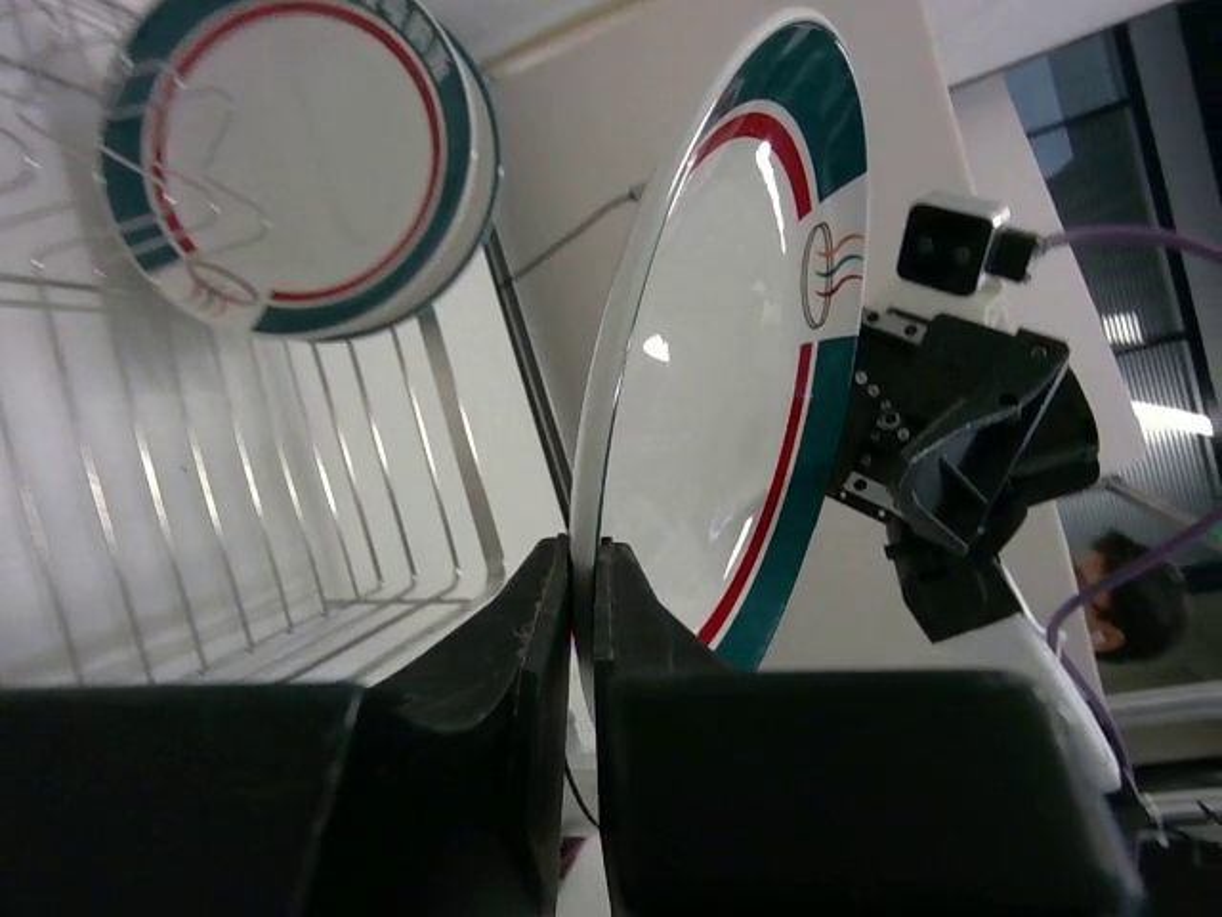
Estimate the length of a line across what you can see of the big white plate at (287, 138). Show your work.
Real size ≈ 19.0 cm
Opposite edges: (102, 169), (468, 169)
Apparent size = 468 - 102 = 366 px
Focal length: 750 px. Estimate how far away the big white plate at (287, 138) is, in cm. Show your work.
Distance from the camera = focal length · real size / apparent size = 750 · 19.0 / 366 = 38.9 cm
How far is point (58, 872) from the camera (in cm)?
2.9
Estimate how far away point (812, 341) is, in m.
0.253
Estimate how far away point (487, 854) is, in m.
0.062
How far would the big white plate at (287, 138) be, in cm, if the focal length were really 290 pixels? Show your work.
Distance from the camera = focal length · real size / apparent size = 290 · 19.0 / 366 = 15.1 cm
